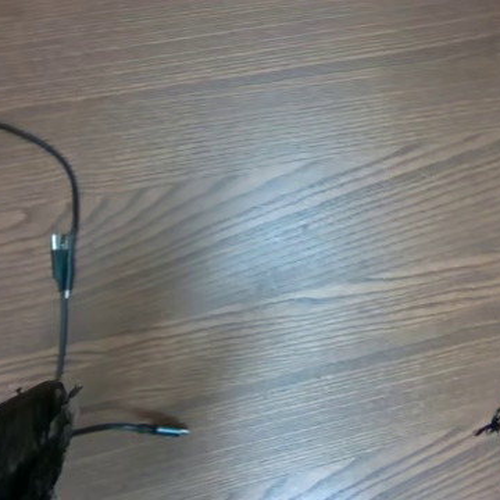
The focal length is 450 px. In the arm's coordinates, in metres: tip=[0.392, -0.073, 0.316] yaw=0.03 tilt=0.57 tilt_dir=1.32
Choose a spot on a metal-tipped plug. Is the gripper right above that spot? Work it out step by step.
Metal-tipped plug: pixel (61, 240)
Where the gripper would land: (232, 318)
Offset right in the picture ≈ -0.148 m
Offset up in the picture ≈ 0.065 m
Picture right, in the arm's axes = (cos(yaw), sin(yaw)) = (cos(0.03), sin(0.03)) = (1.000, 0.030)
Picture up, in the arm's axes = (-sin(yaw), cos(yaw)) = (-0.030, 1.000)
Move = offset right × picture right + offset up × picture up = -0.148 × (1.000, 0.030) + 0.065 × (-0.030, 1.000) = (-0.150, 0.061) m
New position = tip + move = (0.392, -0.073) + (-0.150, 0.061) = (0.242, -0.012) m
Length of the move = √((-0.150)² + 0.061²) = 0.162 m
Lined up (within 0.02 m)? 0.162 ≥ 0.02, so no
